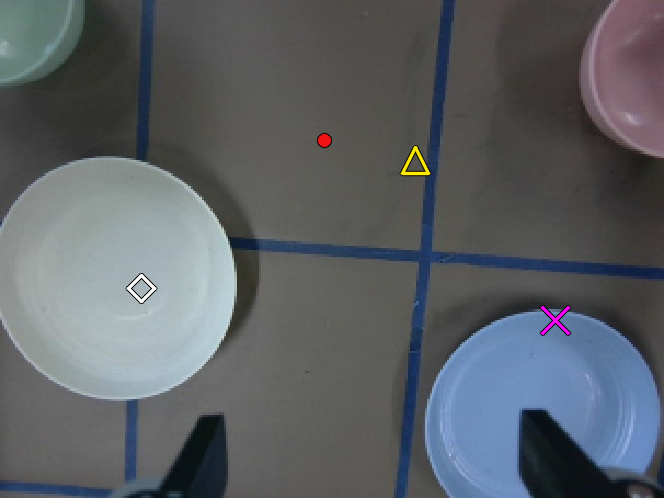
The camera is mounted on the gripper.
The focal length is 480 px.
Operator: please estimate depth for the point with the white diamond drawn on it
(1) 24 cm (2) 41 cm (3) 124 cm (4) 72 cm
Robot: (2) 41 cm
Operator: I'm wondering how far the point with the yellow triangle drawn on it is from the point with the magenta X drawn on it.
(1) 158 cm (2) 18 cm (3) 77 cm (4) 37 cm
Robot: (2) 18 cm
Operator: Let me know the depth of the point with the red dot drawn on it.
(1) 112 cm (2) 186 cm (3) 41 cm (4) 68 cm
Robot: (3) 41 cm
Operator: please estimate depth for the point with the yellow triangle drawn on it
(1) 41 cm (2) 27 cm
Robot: (1) 41 cm
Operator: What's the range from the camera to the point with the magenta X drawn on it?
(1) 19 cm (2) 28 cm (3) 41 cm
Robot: (3) 41 cm
